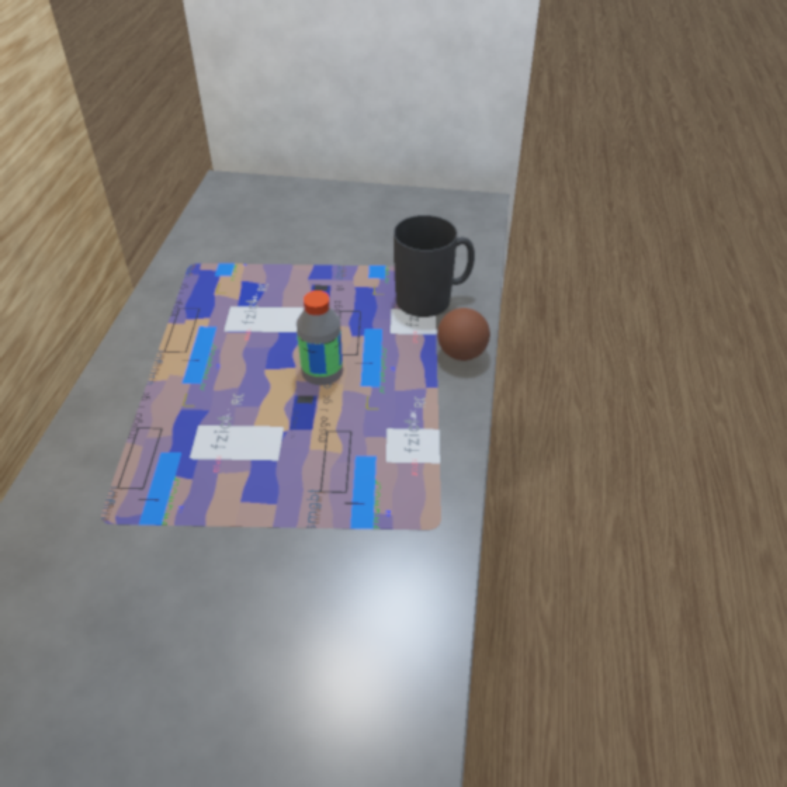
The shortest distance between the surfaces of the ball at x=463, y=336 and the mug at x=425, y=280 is 4.8 centimetres.
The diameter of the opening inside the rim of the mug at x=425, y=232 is 8.0 centimetres.
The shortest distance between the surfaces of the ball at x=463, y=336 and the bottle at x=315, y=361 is 12.1 centimetres.
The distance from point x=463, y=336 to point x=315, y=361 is 18.2 centimetres.
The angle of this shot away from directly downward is 45 deg.
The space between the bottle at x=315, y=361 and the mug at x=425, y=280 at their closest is 12.6 centimetres.
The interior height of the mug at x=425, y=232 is 10.5 centimetres.
